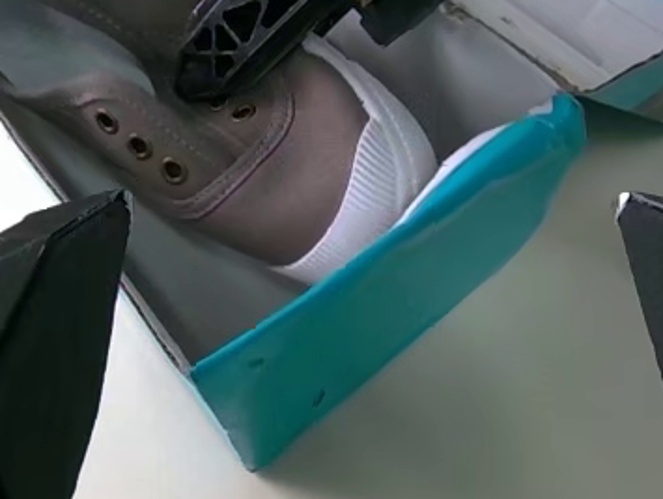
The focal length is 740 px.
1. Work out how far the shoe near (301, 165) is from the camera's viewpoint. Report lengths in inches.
8.4 inches
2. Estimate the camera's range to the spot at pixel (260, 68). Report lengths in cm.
21.0 centimetres
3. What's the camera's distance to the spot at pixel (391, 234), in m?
0.165 metres
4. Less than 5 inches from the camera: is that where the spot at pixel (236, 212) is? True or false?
false
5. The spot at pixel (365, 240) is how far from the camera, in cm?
20.2 centimetres
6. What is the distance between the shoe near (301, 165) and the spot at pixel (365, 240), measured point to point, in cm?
3.1 centimetres
